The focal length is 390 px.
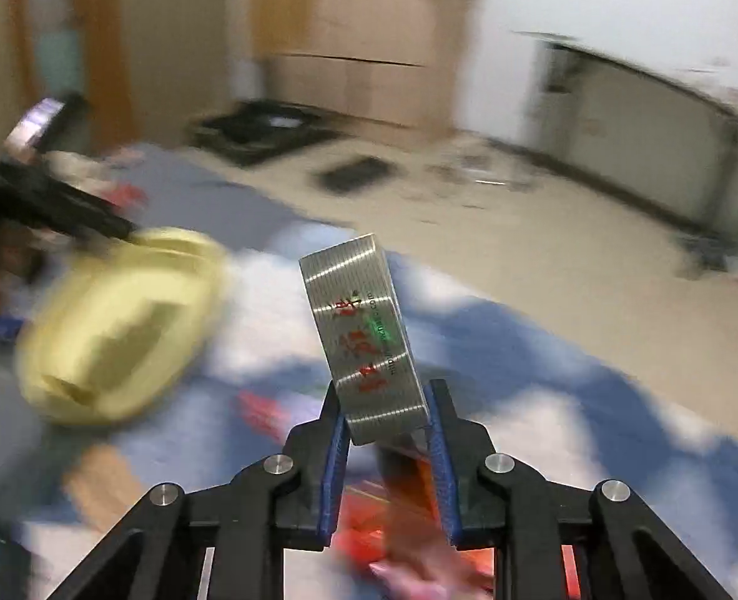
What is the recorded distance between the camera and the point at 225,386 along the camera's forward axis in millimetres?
400

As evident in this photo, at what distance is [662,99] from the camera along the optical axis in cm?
127.9

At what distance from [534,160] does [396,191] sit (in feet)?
3.034

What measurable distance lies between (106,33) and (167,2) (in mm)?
385

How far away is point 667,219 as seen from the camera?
1568mm

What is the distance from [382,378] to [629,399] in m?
0.377

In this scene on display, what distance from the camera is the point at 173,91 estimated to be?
1768 mm

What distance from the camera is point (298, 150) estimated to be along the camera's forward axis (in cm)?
196.4

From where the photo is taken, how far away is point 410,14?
1500mm

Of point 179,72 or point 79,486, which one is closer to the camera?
point 79,486

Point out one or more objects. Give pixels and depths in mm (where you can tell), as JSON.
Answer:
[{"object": "long carton", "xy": [359, 341], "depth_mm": 97}, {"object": "yellow tray", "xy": [119, 334]}]

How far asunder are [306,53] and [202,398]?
2.311 m

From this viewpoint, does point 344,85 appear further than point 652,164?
Yes

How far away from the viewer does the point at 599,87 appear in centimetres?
148.5

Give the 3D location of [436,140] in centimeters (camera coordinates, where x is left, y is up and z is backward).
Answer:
(-38.4, 91.3, -205.5)

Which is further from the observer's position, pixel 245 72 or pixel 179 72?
pixel 245 72

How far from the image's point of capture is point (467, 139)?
2.043 m

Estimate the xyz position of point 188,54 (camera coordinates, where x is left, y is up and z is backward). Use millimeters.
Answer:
(1045, 1387, -1696)
